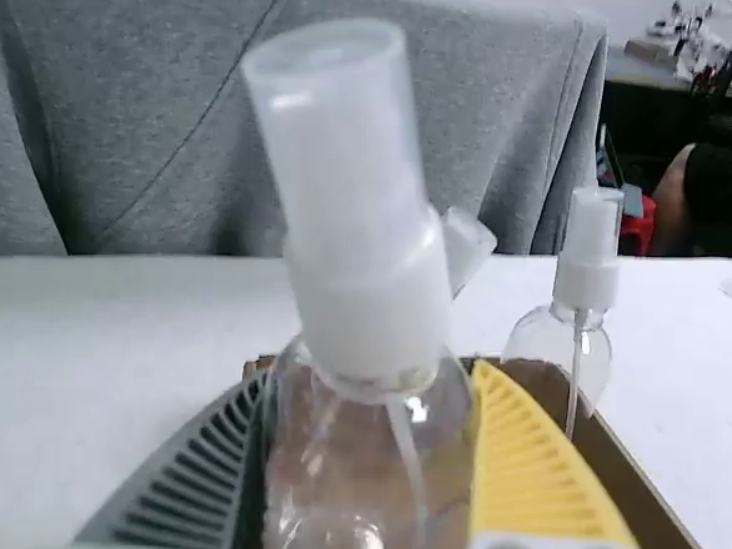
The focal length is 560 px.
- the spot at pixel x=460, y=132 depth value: 41 cm.
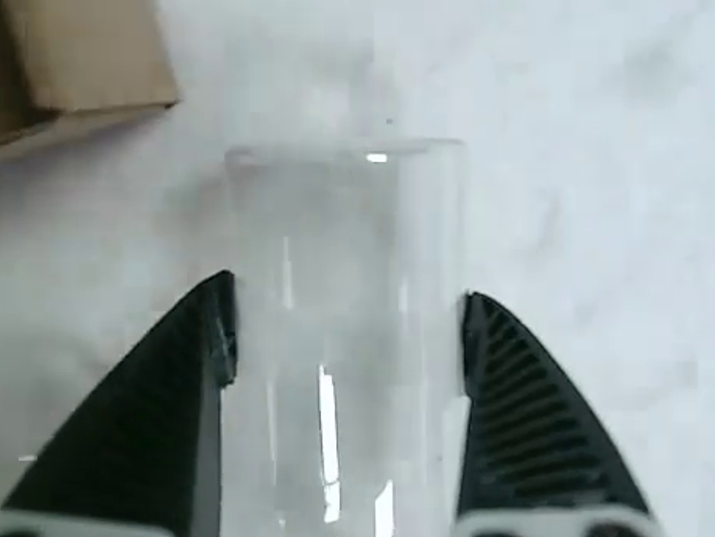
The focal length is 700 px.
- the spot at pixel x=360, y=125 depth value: 14 cm.
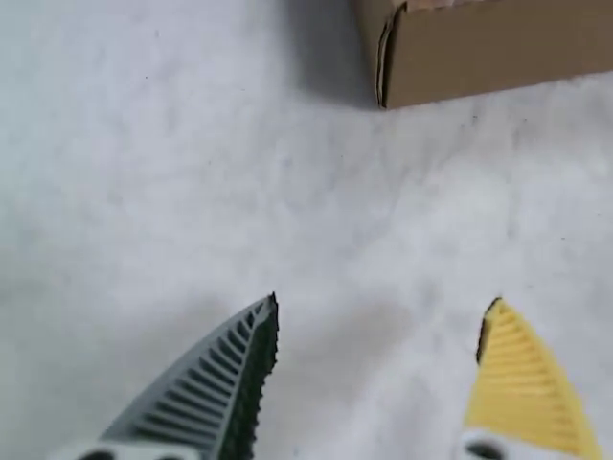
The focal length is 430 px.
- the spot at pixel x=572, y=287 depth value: 15 cm.
